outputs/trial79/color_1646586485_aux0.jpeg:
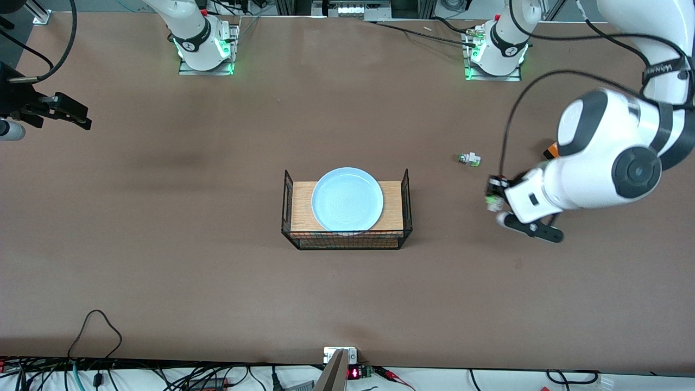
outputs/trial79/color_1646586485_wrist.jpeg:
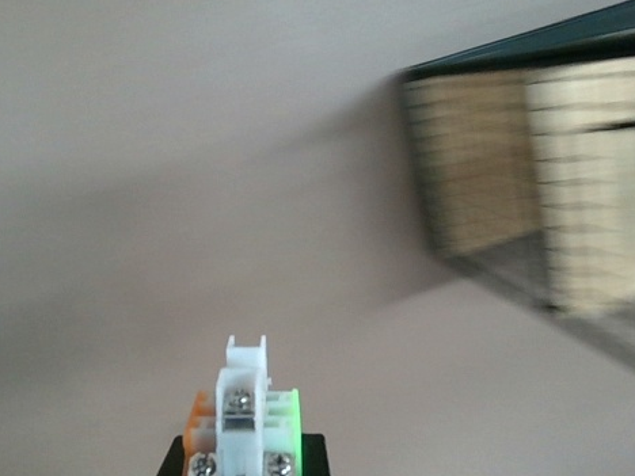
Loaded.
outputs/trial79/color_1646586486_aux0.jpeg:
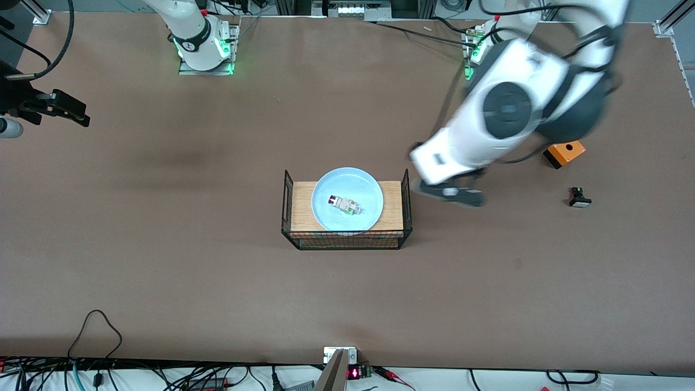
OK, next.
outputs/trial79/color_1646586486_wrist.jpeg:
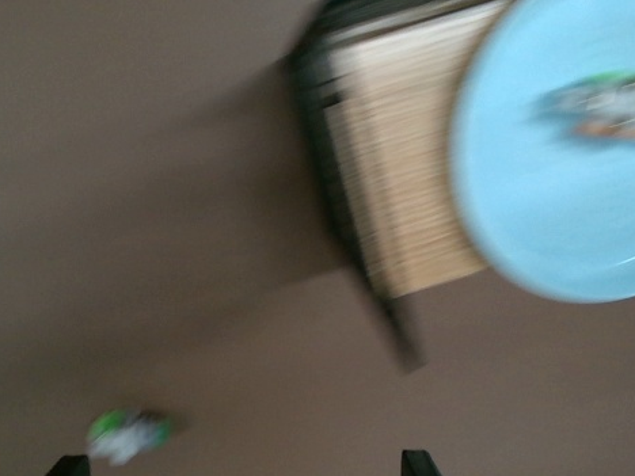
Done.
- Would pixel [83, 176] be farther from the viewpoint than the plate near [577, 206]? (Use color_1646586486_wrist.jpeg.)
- Yep.
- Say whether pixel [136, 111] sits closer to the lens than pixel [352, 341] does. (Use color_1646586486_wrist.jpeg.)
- Yep.
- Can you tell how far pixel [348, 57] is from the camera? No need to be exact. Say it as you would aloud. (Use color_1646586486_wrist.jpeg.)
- Two hundred sixty-five millimetres.
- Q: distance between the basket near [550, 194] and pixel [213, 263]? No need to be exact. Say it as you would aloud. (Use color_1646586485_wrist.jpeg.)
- Two hundred forty-eight millimetres.
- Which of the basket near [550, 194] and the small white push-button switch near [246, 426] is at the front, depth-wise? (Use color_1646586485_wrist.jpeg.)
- The small white push-button switch.
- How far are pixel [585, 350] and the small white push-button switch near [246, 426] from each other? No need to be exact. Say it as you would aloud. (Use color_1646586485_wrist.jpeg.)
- Five hundred eleven millimetres.
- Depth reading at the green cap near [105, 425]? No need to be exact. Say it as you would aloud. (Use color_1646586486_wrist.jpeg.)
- Four hundred sixty-nine millimetres.
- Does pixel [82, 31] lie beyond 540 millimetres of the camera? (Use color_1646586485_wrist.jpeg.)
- Nope.
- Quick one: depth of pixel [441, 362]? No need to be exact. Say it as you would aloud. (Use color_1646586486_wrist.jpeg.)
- Five hundred thirteen millimetres.
